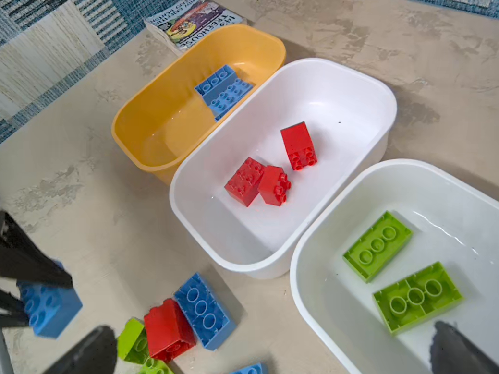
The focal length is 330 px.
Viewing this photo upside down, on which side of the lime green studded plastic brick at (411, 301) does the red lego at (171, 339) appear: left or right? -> right
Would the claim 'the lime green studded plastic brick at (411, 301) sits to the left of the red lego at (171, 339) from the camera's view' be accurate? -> no
